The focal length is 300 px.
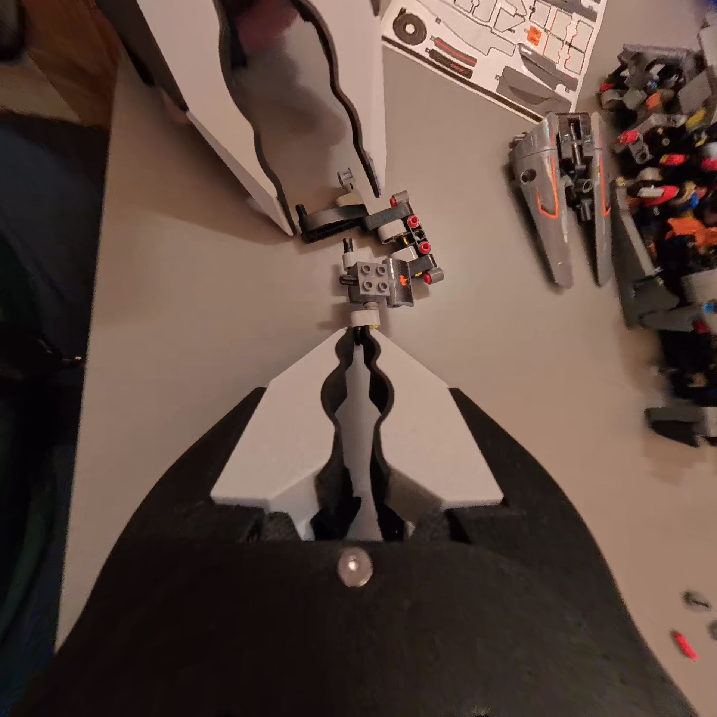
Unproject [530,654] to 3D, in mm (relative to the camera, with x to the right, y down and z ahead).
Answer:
(23, 40, 41)

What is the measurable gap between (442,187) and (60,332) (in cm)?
26.1

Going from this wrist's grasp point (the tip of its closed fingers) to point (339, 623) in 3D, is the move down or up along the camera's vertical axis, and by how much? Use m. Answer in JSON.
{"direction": "down", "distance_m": 0.053}

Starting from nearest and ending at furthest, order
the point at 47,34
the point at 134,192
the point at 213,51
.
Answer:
the point at 213,51 < the point at 134,192 < the point at 47,34

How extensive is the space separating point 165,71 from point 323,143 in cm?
8.9

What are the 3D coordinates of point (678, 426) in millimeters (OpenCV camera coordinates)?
(191, 40, 179)

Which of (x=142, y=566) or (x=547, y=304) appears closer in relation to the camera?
(x=142, y=566)

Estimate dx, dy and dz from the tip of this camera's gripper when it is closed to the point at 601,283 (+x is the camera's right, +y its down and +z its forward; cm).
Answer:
(16.1, -3.5, 4.8)

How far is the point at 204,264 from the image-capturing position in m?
0.162

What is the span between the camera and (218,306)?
0.160 meters

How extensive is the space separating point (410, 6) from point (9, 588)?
44.0 cm

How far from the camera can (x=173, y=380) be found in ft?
0.497

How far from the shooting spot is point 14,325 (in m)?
0.162

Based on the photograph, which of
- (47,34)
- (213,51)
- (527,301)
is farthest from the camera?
(47,34)

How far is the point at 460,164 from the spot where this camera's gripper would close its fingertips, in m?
0.139

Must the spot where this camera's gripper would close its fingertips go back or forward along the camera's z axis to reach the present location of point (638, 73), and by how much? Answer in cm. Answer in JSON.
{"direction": "forward", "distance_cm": 4.8}

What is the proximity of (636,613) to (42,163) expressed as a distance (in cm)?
48.5

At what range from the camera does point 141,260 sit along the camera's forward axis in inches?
6.16

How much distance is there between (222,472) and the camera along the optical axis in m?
0.069

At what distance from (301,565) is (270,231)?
6.54 inches

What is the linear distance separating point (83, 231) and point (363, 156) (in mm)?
208

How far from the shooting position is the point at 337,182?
18.2cm

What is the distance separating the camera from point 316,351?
0.112 m

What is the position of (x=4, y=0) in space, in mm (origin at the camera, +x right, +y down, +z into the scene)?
(-267, -270, 227)

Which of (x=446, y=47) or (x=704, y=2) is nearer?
(x=446, y=47)

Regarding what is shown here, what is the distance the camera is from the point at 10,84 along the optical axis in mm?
792

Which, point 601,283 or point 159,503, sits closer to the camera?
point 159,503
